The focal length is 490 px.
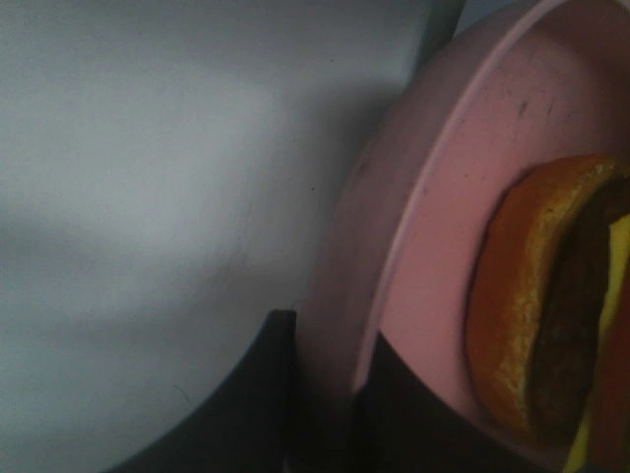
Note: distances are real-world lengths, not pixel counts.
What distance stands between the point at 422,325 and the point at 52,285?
0.388ft

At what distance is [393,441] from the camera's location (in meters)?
0.07

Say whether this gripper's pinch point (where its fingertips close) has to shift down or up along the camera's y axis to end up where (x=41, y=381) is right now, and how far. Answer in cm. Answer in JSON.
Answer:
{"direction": "down", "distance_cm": 2.3}

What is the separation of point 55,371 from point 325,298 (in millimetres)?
123

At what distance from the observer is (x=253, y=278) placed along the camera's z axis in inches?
8.05

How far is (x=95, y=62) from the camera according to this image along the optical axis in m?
0.15

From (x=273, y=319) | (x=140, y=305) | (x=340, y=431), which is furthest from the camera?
(x=140, y=305)

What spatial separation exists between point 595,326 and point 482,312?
0.03 m

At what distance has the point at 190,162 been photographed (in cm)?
17.9

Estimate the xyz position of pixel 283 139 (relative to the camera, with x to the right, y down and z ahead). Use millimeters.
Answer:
(-13, -31, 200)

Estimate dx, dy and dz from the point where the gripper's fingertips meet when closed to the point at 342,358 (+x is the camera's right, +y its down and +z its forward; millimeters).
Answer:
(4, -7, -37)

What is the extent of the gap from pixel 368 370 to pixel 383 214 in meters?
0.03

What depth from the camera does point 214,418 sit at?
0.07 meters

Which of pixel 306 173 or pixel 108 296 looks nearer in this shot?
pixel 108 296

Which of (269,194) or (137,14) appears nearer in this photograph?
(137,14)

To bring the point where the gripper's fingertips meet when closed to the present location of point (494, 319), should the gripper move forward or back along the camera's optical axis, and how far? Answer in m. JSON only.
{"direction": "forward", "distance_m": 0.034}

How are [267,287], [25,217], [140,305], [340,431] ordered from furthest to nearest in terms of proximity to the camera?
1. [267,287]
2. [140,305]
3. [25,217]
4. [340,431]

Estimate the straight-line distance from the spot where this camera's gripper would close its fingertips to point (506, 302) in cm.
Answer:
6.7

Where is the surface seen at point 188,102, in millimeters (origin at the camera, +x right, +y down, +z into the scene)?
(-45, -40, 174)

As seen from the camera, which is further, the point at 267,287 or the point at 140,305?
the point at 267,287

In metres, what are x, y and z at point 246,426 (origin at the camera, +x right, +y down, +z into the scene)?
(-0.010, 0.030, 0.070)

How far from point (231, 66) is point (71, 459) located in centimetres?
15.1

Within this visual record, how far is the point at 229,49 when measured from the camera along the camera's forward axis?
18.0 cm

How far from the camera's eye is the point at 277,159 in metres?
0.20

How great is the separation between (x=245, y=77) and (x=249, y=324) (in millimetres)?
101

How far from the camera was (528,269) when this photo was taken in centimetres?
15.1

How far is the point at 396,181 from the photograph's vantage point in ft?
0.28
